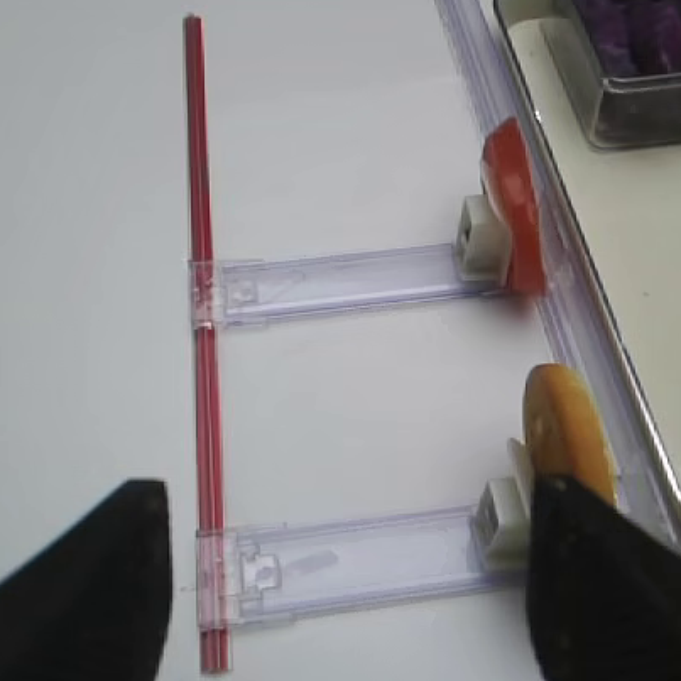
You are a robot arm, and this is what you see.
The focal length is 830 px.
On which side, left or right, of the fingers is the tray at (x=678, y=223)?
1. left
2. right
2
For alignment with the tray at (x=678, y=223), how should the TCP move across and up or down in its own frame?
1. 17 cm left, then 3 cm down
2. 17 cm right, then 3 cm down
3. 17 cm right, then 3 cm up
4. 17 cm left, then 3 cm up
2
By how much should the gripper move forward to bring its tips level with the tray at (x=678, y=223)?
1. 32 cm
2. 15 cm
1
